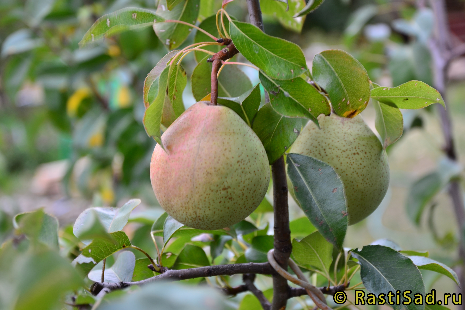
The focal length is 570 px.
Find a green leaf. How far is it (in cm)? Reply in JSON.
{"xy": [319, 195], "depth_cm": 38.4}
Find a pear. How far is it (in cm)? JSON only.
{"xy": [209, 168], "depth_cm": 35.6}
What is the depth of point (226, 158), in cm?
35.8
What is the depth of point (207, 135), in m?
0.366
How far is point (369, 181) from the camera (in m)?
0.414
